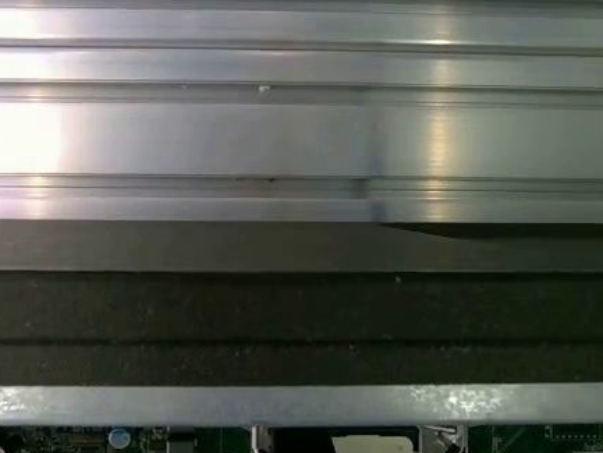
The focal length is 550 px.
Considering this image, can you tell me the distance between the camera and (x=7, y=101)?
0.22m

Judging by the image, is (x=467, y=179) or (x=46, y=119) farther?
(x=467, y=179)

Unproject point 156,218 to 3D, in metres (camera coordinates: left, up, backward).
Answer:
(0.063, 0.004, -0.236)

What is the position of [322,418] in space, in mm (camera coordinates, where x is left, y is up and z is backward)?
(-2, -23, -66)

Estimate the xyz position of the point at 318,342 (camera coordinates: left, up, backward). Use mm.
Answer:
(-2, -14, -66)

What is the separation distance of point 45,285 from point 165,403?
19 millimetres

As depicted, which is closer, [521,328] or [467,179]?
[521,328]

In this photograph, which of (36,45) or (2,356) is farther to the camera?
(36,45)

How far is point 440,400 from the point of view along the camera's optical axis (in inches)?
2.66

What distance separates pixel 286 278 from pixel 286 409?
0.050ft

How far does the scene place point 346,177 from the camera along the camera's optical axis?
0.25 meters

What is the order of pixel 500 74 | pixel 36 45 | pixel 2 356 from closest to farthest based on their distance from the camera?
pixel 2 356, pixel 36 45, pixel 500 74

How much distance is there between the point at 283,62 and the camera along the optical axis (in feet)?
0.77

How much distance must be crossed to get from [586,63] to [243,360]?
24.5 cm

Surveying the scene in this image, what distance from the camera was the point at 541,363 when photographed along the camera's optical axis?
2.71 inches

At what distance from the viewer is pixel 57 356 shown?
0.06 m

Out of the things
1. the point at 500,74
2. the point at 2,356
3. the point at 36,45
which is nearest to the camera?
the point at 2,356

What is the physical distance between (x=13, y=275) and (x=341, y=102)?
197 millimetres

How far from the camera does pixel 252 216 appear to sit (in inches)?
9.46

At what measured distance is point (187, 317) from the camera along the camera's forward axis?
64 millimetres

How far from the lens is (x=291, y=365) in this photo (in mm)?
66

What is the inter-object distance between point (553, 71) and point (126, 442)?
0.23m

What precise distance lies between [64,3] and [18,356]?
0.20m
